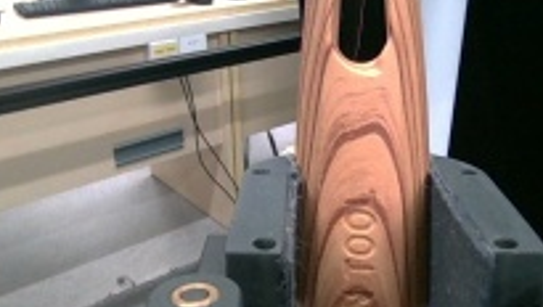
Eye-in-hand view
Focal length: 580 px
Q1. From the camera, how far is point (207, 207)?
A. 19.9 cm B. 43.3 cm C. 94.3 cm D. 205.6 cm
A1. D. 205.6 cm

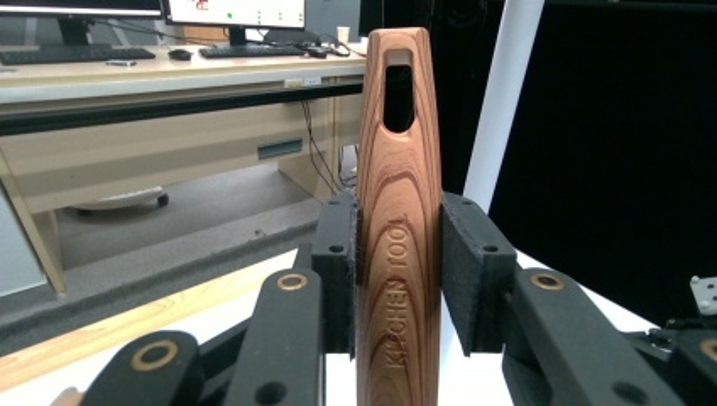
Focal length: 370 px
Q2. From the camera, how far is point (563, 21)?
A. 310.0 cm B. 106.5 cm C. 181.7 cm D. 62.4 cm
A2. B. 106.5 cm

